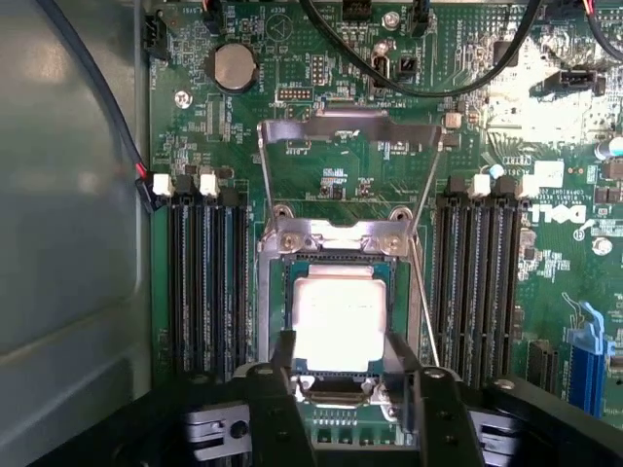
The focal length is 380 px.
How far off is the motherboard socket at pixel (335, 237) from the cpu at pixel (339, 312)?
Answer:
Roughly 3.5 centimeters in a straight line.
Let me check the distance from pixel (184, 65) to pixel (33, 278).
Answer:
Looks like 11.5 centimeters.
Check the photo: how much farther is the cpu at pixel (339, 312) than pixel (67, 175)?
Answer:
By about 4.8 centimeters.
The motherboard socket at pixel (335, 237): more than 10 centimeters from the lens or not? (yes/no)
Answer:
Yes
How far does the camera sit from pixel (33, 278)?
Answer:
I'd say 11.5 centimeters.
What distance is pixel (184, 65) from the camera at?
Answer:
About 17.9 centimeters from the camera.
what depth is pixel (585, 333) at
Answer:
17.3 centimeters from the camera.
